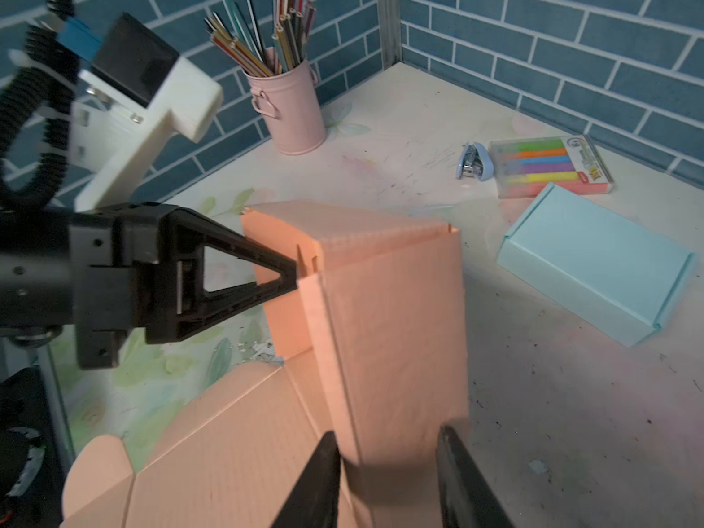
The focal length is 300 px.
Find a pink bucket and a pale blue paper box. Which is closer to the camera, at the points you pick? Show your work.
Pink bucket: pixel (282, 94), depth ≈ 43.7 cm
Pale blue paper box: pixel (608, 268), depth ≈ 29.9 cm
Comparison: 29.9 < 43.7
Answer: pale blue paper box
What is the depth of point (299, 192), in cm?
46.1
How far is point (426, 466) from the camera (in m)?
0.089
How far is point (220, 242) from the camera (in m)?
0.173
